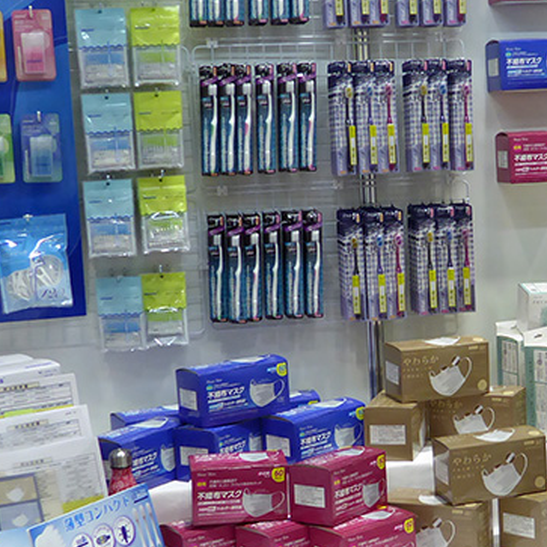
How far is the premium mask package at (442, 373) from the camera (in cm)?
251.4
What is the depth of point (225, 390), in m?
2.518
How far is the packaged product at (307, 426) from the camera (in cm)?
256.9
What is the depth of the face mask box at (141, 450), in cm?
247.5
